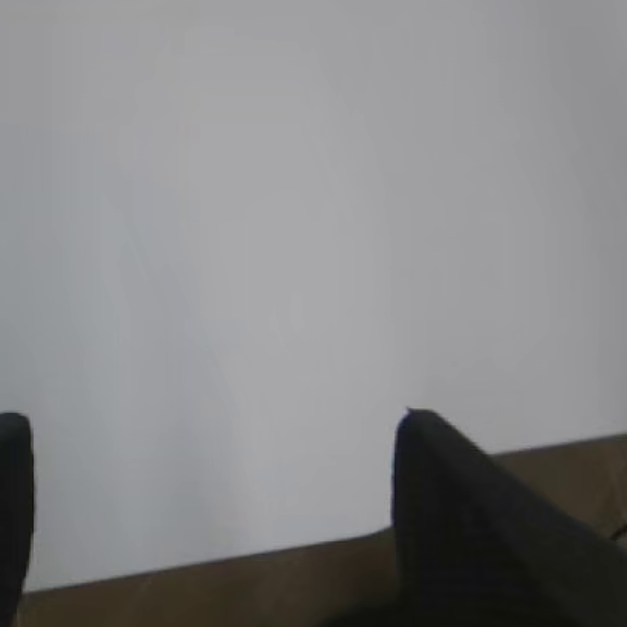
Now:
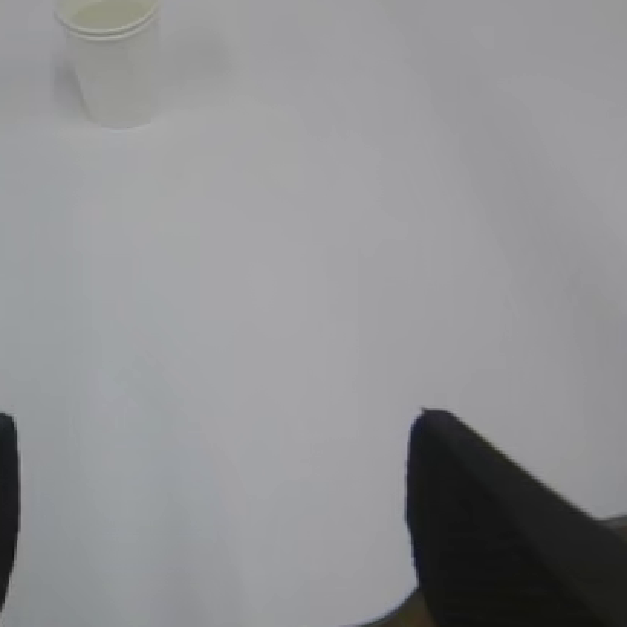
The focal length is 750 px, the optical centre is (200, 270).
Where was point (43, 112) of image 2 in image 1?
out of view
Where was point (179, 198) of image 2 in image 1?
[178, 40]
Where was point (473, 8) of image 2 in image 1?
out of view
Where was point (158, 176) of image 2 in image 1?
[152, 9]
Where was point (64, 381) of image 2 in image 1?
[51, 273]
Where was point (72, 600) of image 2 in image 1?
[69, 513]
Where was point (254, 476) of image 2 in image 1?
[258, 386]
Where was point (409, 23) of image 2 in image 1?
out of view
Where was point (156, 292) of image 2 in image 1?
[152, 166]
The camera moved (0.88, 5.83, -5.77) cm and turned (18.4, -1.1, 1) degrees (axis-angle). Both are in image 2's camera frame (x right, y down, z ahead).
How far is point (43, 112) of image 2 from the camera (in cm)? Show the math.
Match in image 1: out of view, so can't triangulate
Estimated depth ≈ 54.3 cm
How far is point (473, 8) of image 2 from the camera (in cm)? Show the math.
Match in image 1: out of view, so can't triangulate
Estimated depth ≈ 60.0 cm
